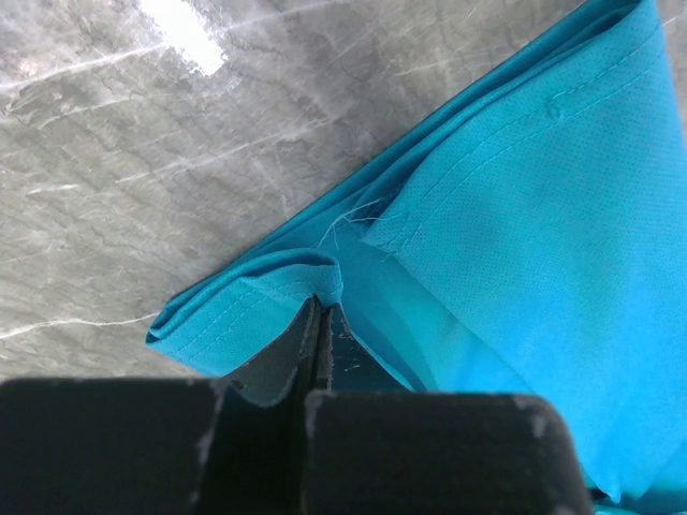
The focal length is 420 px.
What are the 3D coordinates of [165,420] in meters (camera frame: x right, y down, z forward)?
(-0.013, 0.012, 0.032)

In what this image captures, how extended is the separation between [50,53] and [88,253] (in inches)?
3.01

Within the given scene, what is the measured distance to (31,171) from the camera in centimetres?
14.6

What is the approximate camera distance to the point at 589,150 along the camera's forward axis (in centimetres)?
15.6

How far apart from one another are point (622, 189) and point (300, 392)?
0.162m

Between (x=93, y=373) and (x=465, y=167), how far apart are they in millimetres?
208

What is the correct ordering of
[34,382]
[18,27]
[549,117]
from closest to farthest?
[34,382] → [18,27] → [549,117]

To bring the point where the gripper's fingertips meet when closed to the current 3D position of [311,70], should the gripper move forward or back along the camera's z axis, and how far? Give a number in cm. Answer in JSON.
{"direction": "back", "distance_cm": 1.8}

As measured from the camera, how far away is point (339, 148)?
0.149 meters

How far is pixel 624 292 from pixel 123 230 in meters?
0.231

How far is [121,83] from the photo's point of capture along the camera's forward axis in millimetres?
130

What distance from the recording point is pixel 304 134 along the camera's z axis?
14.5 cm

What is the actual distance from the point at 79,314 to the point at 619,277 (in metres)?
0.254

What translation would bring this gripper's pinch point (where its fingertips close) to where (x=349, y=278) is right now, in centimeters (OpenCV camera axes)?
(0.9, -1.0, 3.8)

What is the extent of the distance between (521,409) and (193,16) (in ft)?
0.435

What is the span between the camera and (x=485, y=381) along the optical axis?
24.1cm

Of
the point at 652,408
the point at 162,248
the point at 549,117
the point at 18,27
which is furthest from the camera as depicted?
the point at 652,408

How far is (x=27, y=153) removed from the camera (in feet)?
0.465

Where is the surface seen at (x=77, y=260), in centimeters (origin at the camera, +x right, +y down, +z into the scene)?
(-10.8, 0.0, 17.1)

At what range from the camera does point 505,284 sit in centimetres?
19.5

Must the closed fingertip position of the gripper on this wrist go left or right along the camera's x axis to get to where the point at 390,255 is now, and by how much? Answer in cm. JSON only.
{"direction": "right", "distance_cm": 2.7}

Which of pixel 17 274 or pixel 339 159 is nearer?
pixel 339 159

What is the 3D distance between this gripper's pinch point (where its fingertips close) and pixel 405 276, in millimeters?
55

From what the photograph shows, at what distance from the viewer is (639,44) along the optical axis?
0.127 metres

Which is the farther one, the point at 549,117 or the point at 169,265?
the point at 169,265

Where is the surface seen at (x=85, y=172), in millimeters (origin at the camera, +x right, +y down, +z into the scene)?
(-91, -31, 147)

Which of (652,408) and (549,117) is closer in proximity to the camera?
(549,117)
